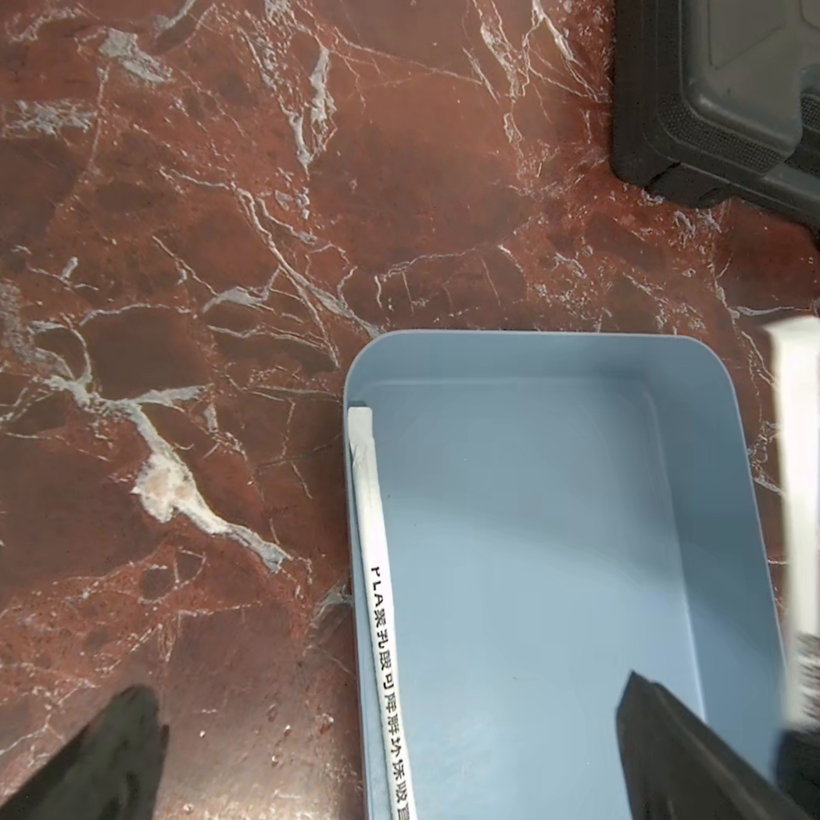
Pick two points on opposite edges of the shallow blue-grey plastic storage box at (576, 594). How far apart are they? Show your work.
Actual size ≈ 16.3 cm
Opposite edges: (397, 626), (765, 562)
Apparent size = sqrt((765 - 397)^2 + (626 - 562)^2) = 374 px
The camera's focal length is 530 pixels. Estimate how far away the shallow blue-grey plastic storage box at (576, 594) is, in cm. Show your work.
Depth = focal length * actual size / apparent size = 530 * 16.3 / 374 = 23.1 cm
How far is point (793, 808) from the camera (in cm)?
6.4
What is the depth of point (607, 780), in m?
0.229
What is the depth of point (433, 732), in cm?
20.8
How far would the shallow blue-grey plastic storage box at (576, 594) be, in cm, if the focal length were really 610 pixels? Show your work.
Depth = focal length * actual size / apparent size = 610 * 16.3 / 374 = 26.6 cm
